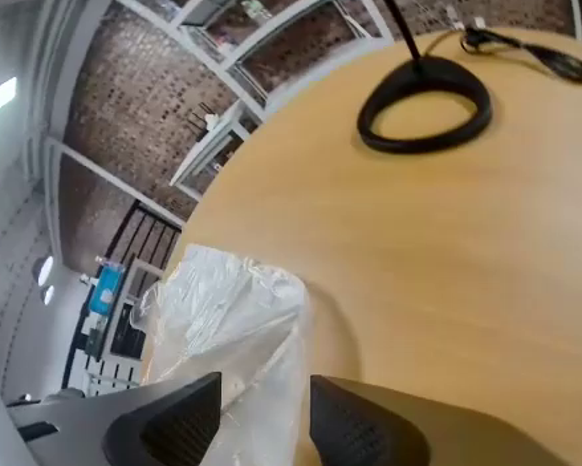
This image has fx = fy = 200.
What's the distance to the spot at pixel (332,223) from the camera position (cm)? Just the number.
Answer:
17.8
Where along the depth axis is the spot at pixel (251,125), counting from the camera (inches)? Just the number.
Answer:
77.5
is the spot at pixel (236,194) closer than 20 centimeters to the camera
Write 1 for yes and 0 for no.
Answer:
0
